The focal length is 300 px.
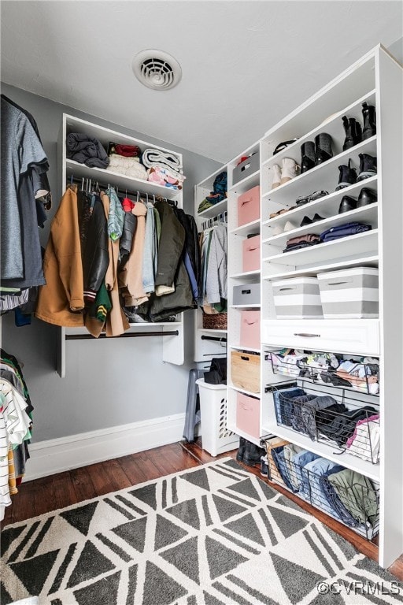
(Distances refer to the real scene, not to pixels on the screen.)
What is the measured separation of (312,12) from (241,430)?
242 cm

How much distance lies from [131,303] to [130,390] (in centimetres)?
74

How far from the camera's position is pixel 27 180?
112 centimetres

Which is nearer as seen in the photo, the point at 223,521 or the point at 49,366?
the point at 223,521

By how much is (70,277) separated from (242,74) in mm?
1601

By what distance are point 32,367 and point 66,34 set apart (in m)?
1.91

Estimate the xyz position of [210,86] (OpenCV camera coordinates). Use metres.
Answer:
(0.06, -1.39, 1.92)

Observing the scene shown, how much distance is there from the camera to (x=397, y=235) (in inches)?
52.1

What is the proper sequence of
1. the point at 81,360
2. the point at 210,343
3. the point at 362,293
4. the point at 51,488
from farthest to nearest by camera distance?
the point at 210,343
the point at 81,360
the point at 51,488
the point at 362,293

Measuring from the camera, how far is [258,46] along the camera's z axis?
5.39ft

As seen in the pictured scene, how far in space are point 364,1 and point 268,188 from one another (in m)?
0.93

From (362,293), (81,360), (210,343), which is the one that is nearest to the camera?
(362,293)

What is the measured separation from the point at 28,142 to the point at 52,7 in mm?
909

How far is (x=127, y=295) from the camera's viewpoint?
199 cm

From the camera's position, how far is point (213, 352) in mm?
2660

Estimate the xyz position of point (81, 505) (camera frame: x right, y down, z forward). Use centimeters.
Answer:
(-64, 108, 158)

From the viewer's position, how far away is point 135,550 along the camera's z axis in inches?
50.1

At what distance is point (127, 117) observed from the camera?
224 centimetres

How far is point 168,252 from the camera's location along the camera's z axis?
193 centimetres

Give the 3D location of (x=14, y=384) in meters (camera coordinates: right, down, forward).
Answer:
(-0.74, 0.32, 1.17)

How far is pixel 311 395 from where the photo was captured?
1.82m

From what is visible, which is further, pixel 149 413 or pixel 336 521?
pixel 149 413

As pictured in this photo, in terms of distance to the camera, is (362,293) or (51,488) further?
(51,488)
